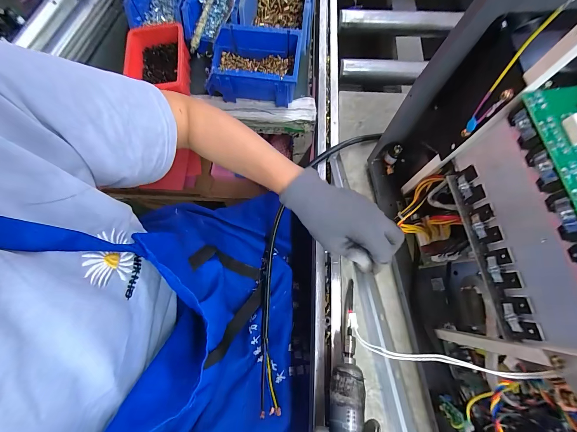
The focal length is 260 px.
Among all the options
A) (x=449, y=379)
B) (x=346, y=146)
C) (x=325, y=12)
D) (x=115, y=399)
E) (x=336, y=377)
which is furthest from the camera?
(x=325, y=12)

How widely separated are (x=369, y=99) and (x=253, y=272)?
0.42 metres

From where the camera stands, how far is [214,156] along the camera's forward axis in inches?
13.99

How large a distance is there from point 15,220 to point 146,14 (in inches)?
21.21

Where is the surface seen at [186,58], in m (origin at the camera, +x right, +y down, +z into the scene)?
(-0.191, -0.295, 0.483)

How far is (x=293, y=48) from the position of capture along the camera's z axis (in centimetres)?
45.2

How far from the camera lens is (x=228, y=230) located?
0.54m

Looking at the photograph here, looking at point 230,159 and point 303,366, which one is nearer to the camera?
point 230,159

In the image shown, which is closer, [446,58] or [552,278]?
[552,278]

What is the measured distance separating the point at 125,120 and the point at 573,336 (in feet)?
1.45

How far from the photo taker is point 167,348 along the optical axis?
282 millimetres

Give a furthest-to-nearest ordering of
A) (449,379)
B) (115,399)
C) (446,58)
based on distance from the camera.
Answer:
(449,379)
(446,58)
(115,399)

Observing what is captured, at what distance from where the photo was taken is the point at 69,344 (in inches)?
6.94

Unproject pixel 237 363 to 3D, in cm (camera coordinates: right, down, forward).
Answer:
(-9.0, 25.8, 45.1)

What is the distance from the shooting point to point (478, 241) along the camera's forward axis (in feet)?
0.94

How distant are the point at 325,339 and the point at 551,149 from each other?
344 mm

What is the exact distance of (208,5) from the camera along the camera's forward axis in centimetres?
50.3

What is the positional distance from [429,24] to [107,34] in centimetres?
71.1

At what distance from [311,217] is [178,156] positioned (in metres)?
0.65

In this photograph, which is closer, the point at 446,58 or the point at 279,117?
the point at 446,58

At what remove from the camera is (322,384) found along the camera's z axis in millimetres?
378

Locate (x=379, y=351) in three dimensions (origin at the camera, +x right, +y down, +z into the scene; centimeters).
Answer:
(8.7, 13.0, 24.8)

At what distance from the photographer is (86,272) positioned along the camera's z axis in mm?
198
